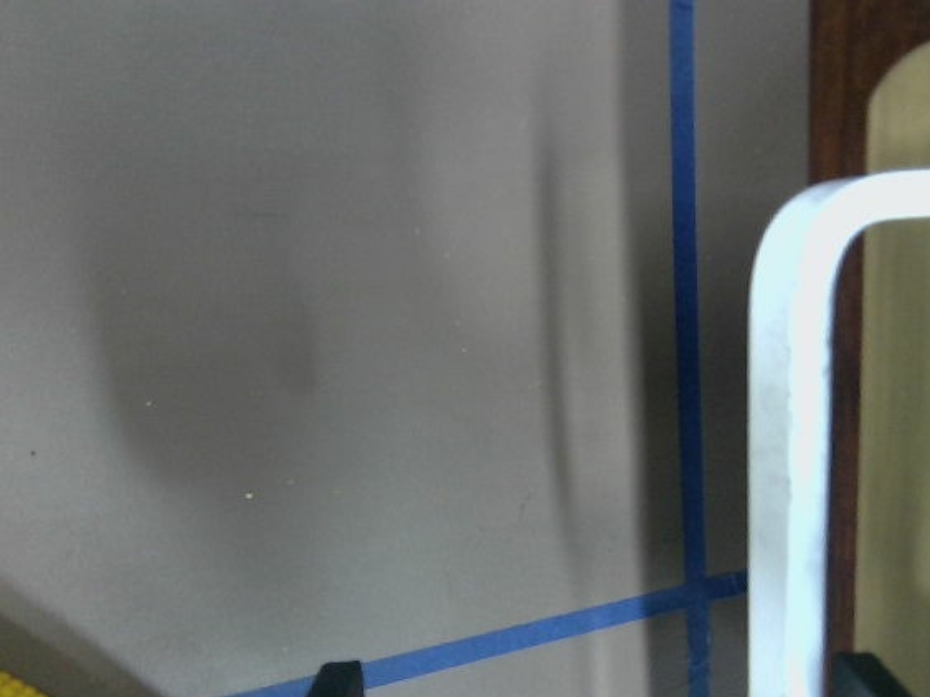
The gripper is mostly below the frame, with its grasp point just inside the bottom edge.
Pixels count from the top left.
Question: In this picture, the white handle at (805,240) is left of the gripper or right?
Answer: right

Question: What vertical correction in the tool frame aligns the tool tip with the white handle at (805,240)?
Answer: 8.7 cm up

